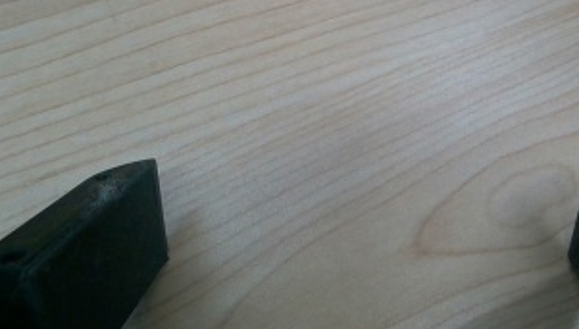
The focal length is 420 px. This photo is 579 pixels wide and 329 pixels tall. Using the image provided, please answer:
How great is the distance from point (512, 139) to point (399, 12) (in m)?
0.051

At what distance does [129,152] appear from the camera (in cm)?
11.1

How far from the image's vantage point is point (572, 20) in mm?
118

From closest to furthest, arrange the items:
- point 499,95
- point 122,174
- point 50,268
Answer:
point 50,268, point 122,174, point 499,95

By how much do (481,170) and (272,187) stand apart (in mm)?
52

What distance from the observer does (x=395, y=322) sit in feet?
0.288

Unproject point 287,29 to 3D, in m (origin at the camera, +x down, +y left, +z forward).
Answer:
(-0.040, 0.000, 0.124)

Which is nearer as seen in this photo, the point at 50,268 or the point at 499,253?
the point at 50,268

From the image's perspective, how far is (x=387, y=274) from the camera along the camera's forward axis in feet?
0.303

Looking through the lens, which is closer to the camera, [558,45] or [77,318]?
[77,318]

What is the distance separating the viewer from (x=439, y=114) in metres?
0.108

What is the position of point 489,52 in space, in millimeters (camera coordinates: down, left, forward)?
(-32, -58, 115)

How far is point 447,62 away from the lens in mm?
115

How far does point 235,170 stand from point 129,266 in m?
0.037

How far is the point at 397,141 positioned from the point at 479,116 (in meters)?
0.024

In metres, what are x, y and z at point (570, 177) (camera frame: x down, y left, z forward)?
(0.003, -0.070, 0.098)

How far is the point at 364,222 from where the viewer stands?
0.098 m

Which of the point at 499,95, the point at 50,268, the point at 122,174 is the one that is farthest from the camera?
the point at 499,95

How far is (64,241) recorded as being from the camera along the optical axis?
0.062 m

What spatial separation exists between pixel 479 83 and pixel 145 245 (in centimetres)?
9.3

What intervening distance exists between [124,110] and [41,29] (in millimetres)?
42

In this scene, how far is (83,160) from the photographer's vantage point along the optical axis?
0.366 feet

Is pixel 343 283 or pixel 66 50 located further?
pixel 66 50
